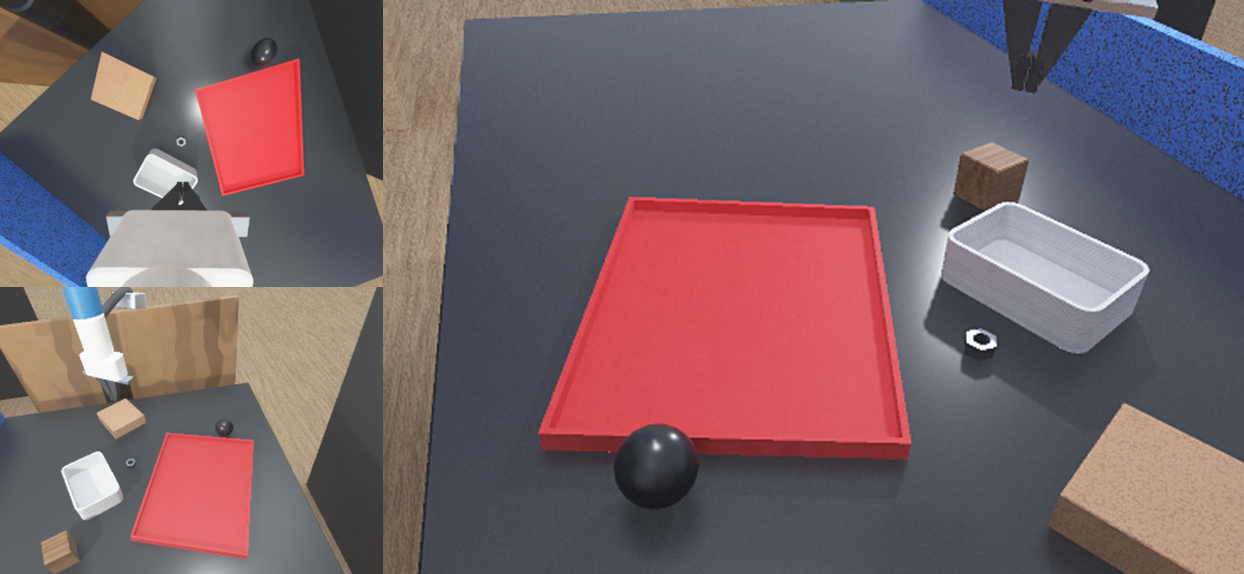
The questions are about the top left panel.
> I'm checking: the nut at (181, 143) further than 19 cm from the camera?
yes
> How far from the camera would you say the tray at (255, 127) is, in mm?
317 mm
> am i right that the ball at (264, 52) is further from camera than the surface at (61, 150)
no
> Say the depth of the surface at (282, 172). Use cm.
35.4 cm
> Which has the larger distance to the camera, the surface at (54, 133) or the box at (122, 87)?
the surface at (54, 133)
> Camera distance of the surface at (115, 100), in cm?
26.9 cm
